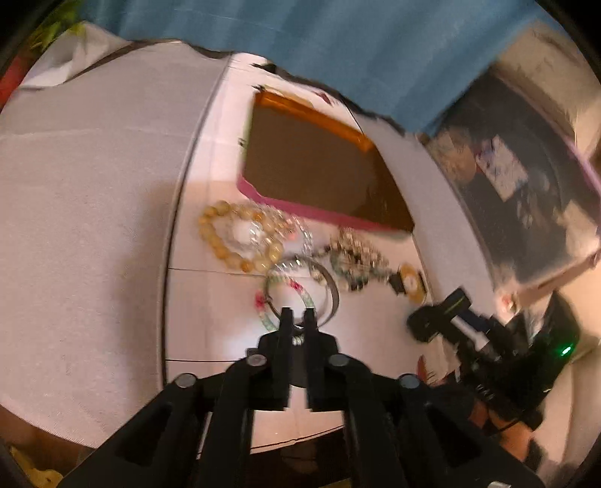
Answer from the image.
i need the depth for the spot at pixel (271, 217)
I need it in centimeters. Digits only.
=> 20.9
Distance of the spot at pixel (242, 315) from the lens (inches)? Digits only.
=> 6.4
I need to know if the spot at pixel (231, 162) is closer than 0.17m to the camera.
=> No.
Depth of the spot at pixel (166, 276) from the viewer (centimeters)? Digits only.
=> 14.9
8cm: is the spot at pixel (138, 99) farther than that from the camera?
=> Yes.
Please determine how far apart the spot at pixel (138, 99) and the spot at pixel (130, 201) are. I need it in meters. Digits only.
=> 0.198
